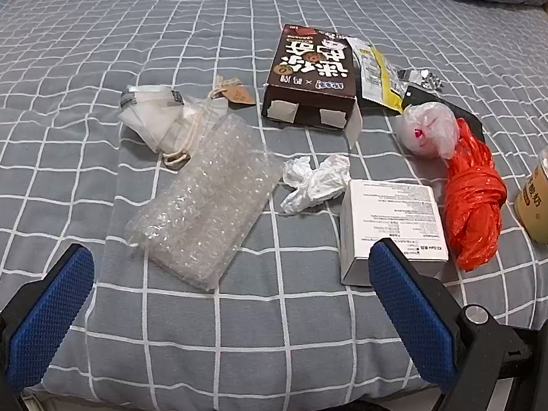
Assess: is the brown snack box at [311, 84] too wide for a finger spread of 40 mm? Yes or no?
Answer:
Yes.
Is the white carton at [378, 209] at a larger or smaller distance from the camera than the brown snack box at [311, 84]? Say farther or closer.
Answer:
Closer.
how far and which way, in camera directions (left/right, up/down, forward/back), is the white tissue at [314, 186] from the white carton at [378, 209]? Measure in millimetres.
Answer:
Left: 40 mm, up: 14 mm, forward: 35 mm.
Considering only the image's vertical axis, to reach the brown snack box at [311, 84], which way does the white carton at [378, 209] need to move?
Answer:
Up.
